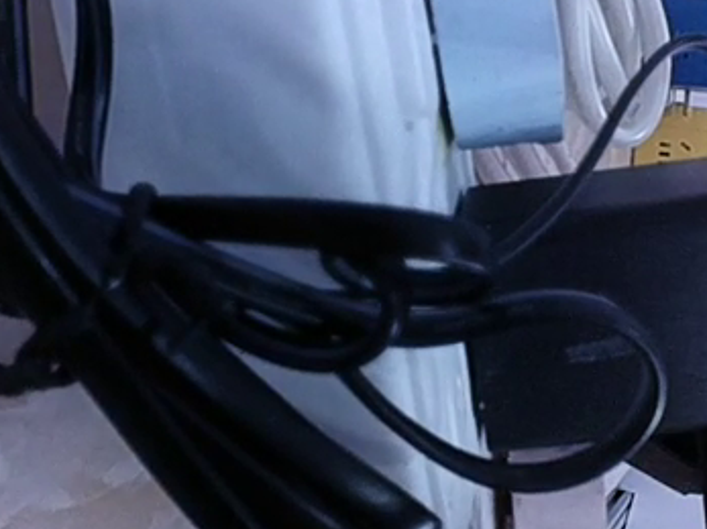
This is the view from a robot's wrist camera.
Query: More than 0.02 meters between the camera and the spot at pixel (212, 403)?
Result: Yes
Query: From the spot at pixel (164, 41), how far is the spot at pixel (534, 68)?
Result: 0.048 meters
Query: Less than 0.043 meters between the lens and the spot at pixel (699, 245)?
Result: No
Query: What distance separates the spot at pixel (534, 68) from the camera?
Result: 0.086 meters
Query: Which one's nearer, the spot at pixel (473, 200) or the spot at pixel (164, 41)?
Result: The spot at pixel (164, 41)
Query: Which is farther from the spot the photo was taken from, the spot at pixel (161, 143) or the spot at pixel (699, 255)?
Result: The spot at pixel (699, 255)
Query: How far are the spot at pixel (473, 200) and the spot at pixel (699, 245) from each other?
Result: 0.032 meters
